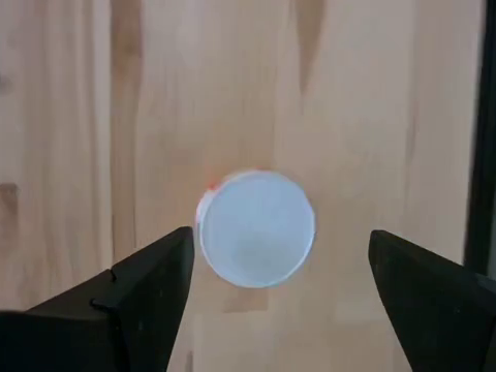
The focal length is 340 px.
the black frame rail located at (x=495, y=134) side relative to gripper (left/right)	Right.
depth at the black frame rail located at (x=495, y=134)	0.232m.
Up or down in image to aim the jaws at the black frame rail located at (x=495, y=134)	Up.
